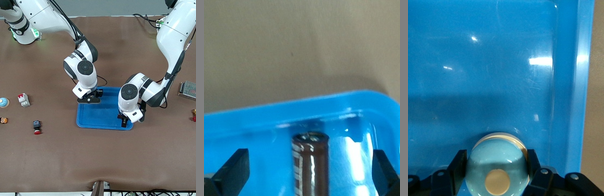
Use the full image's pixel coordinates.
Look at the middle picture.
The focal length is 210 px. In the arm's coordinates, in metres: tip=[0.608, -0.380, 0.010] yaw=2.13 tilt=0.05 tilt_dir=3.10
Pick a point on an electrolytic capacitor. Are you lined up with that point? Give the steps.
Electrolytic capacitor: at (310, 170)
Spot straight below the gripper: (310, 160)
Offset right in the image ≈ 0.000 m
Offset up in the image ≈ -0.002 m
Image right, in the arm's axes = (cos(yaw), sin(yaw)) = (cos(2.13), sin(2.13)) = (-0.531, 0.848)
Image up, in the arm's axes = (-sin(yaw), cos(yaw)) = (-0.848, -0.531)
Move = offset right × image right + offset up × image up = 0.000 × (-0.531, 0.848) + (-0.002) × (-0.848, -0.531) = (0.002, 0.001) m
Goal = tip + move = (0.608, -0.380) + (0.002, 0.001) = (0.610, -0.379) m
Length of the move = √(0.002² + 0.001²) = 0.002 m
Lined up (within 0.02 m)? 0.002 < 0.02, so yes
